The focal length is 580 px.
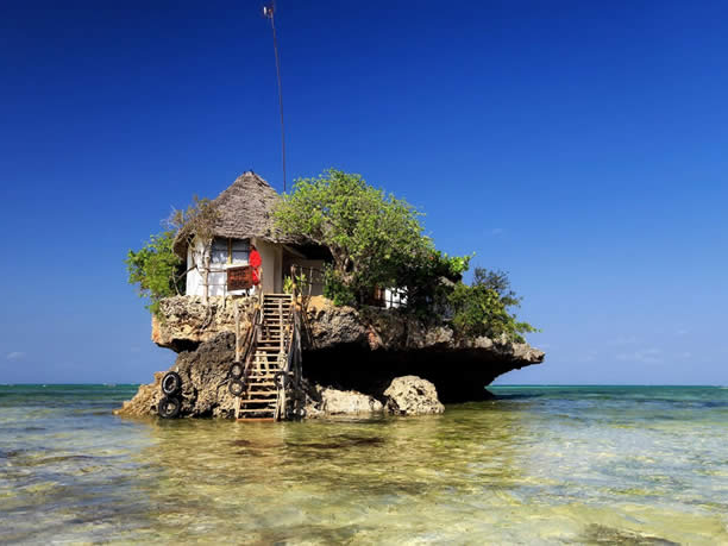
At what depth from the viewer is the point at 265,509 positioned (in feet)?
20.7

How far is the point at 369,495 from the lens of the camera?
7.04 m

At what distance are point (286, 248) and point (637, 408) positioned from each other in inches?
698

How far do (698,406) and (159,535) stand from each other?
3146cm

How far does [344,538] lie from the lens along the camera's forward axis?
5348 mm

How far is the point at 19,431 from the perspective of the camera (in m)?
15.0

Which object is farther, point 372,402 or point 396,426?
point 372,402

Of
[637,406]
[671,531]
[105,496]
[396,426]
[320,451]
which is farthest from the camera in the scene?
[637,406]

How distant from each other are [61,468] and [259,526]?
504cm

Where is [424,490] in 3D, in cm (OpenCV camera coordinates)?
(76, 277, 735)

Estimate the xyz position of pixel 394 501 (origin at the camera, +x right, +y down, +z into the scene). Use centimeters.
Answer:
(35, 268, 676)

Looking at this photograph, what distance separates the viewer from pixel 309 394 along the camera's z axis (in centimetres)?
1818

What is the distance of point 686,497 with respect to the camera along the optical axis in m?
7.36

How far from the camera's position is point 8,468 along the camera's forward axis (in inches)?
356

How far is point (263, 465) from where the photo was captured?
8.94 m

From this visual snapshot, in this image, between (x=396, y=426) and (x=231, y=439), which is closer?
(x=231, y=439)

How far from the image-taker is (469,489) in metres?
7.48

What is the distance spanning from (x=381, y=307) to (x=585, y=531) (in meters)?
15.5

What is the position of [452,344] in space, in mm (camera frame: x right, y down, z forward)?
(3495, 2824, 22878)

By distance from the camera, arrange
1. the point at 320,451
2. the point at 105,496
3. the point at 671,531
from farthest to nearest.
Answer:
the point at 320,451 → the point at 105,496 → the point at 671,531

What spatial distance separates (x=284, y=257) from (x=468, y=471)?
1603 centimetres

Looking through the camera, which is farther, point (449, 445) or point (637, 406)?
point (637, 406)

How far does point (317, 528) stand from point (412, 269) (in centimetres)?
1724
